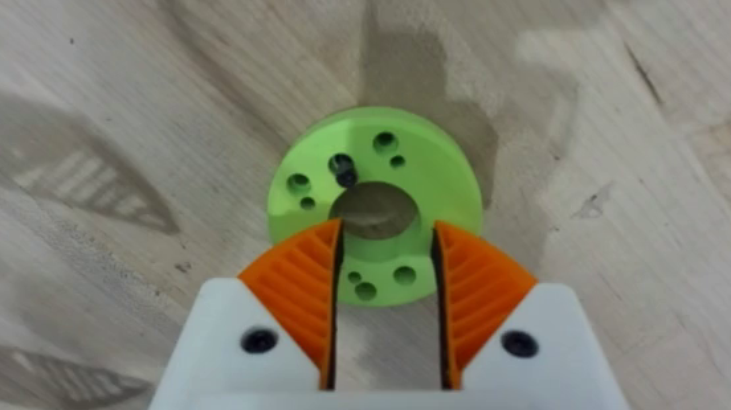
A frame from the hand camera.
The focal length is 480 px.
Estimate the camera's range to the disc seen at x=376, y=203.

21.6 cm

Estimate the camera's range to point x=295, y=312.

13.3 cm

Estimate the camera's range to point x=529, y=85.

19.2 cm

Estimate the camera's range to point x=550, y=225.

21.9 cm

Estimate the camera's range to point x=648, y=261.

22.7 cm

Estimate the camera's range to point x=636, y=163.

20.5 cm

